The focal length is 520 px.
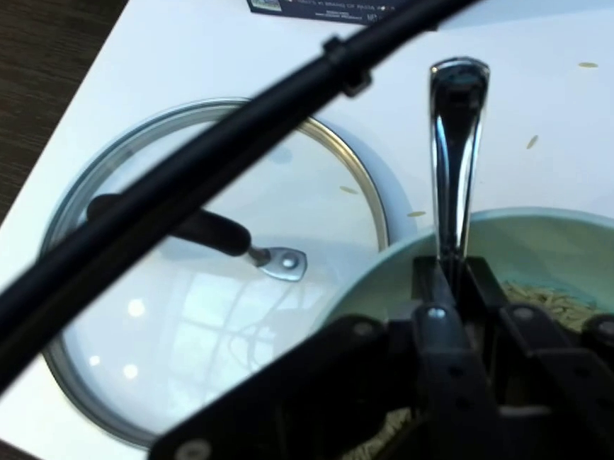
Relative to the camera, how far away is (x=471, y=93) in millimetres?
152

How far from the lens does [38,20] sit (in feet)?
4.050

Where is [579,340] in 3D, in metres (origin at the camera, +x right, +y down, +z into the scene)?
(0.063, 0.025, 0.115)

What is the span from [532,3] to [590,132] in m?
0.081

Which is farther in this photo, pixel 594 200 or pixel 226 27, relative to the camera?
pixel 226 27

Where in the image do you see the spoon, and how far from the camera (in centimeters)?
(457, 142), 15.8 centimeters

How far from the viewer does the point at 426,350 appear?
106mm

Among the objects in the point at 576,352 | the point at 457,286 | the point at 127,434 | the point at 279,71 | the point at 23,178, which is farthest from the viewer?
the point at 23,178

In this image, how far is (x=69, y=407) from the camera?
9.54 inches

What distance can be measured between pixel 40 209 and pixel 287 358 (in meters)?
0.221

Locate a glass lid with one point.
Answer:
[313,320]

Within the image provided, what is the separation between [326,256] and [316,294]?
0.019 m

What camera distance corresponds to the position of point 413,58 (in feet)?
0.890

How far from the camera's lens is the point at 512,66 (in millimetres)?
259

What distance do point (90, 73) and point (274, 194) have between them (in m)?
0.137

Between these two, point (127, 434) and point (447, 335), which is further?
point (127, 434)

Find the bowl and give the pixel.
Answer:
[605, 243]

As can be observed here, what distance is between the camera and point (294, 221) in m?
0.252

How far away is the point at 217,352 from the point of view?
0.778 ft

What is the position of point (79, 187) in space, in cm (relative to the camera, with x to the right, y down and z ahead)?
(-11.3, -2.1, 27.1)
